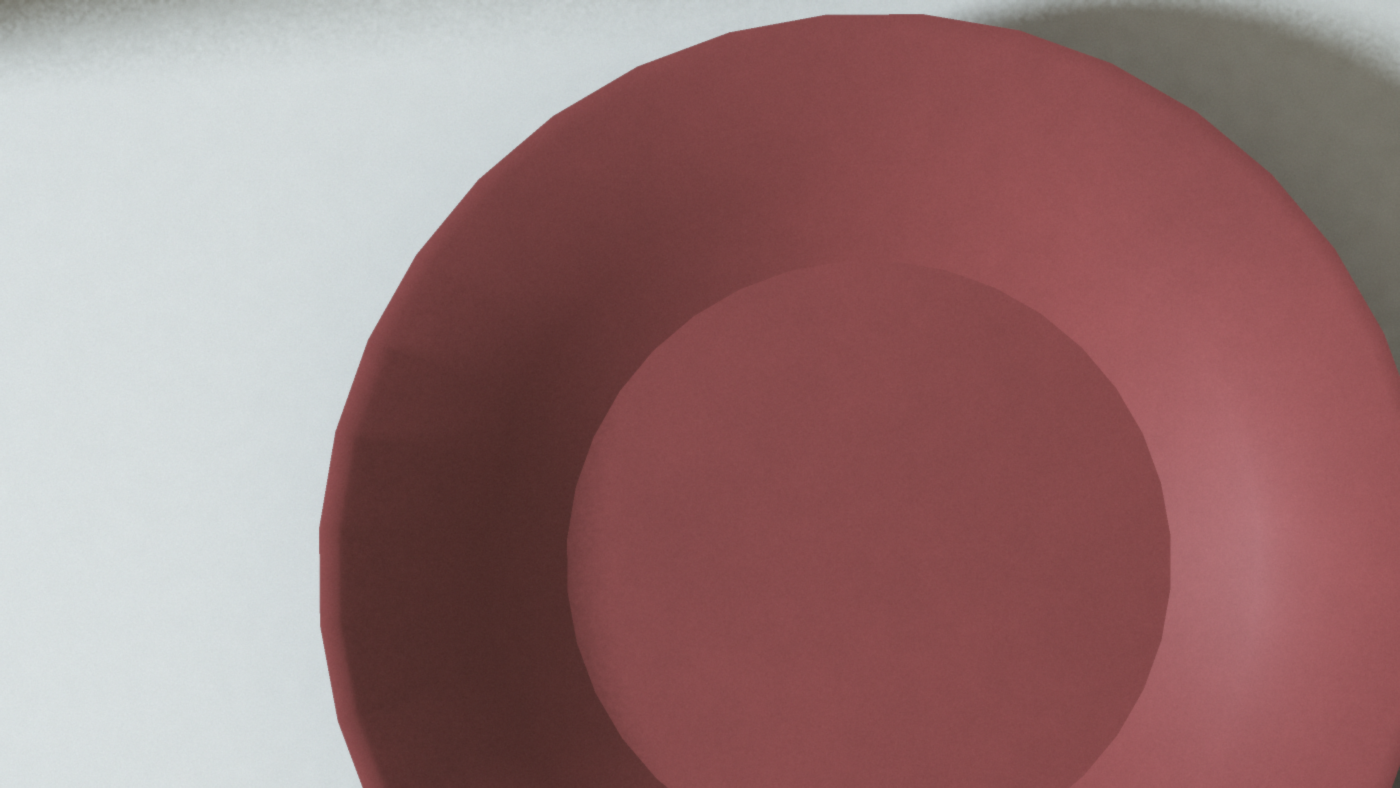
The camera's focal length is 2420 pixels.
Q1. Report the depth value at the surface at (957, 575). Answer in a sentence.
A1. The surface at (957, 575) sits about 0.415 m away.

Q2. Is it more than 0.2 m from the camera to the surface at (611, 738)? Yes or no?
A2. Yes.

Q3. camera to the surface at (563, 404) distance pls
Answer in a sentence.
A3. It's roughly 0.411 m from the lens.

